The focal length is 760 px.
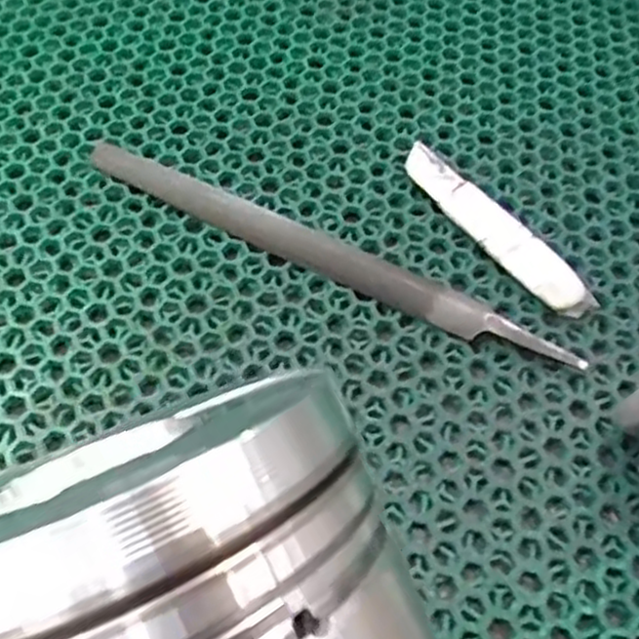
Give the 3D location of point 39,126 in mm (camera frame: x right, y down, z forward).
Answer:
(-141, -97, 383)

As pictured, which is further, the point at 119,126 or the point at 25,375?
the point at 119,126

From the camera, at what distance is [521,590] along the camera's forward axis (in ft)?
0.91

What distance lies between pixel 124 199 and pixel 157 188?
0.054ft

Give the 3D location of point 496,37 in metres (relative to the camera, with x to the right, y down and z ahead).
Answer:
(0.098, -0.156, 0.425)

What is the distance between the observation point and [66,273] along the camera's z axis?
337 millimetres

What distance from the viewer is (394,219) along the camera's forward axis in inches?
14.16

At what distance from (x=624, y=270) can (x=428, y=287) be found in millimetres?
93

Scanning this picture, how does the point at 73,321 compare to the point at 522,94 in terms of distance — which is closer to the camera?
the point at 73,321

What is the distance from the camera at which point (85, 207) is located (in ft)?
1.17

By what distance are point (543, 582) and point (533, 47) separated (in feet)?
0.94

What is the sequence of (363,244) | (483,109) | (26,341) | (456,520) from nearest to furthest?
1. (456,520)
2. (26,341)
3. (363,244)
4. (483,109)

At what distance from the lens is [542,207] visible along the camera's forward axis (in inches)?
14.34

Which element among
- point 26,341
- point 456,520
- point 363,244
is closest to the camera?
point 456,520

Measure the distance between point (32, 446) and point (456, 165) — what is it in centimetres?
23.2

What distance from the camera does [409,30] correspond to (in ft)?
1.40

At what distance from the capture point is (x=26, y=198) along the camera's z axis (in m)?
0.36

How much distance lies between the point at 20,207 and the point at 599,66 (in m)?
0.31

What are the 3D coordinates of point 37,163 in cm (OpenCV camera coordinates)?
(-13.7, -7.6, 36.9)

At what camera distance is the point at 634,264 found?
350mm

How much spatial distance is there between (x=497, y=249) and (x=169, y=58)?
8.09 inches

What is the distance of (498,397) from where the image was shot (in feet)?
1.04
